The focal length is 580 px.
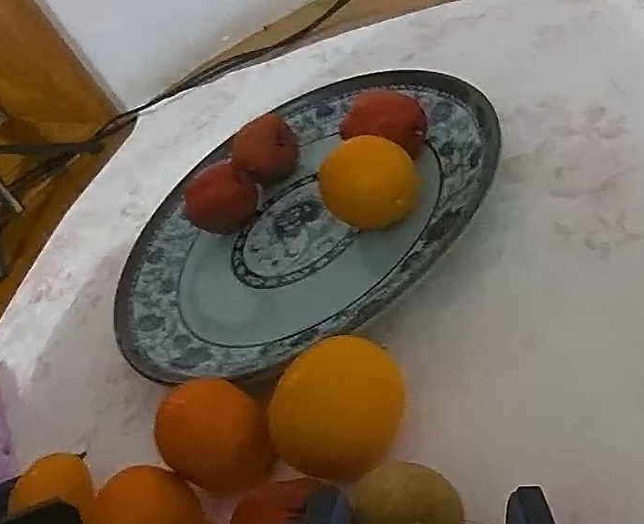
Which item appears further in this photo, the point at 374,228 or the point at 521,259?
the point at 374,228

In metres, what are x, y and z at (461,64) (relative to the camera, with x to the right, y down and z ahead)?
(0.069, -0.105, 0.288)

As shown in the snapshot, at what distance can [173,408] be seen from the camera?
162 millimetres

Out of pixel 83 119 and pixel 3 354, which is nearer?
pixel 3 354

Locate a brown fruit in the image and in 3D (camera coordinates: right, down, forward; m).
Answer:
[407, 512], at (0.017, 0.053, 0.115)

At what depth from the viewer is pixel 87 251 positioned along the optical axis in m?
0.364

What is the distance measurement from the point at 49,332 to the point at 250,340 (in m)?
0.175

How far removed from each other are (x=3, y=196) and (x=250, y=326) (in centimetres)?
42.1

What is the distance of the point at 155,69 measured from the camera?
0.554 m

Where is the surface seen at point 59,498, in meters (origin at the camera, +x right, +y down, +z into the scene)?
(-0.092, 0.074, 0.171)

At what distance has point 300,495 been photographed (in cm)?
12.8

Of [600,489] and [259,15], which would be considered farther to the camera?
[259,15]

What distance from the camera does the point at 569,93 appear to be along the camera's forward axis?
227 mm

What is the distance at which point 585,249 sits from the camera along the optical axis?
6.59 inches

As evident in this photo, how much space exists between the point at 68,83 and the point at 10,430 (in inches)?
14.85

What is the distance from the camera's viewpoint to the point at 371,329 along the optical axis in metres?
0.189

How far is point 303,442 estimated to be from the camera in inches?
5.59

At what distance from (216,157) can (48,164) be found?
0.359 meters
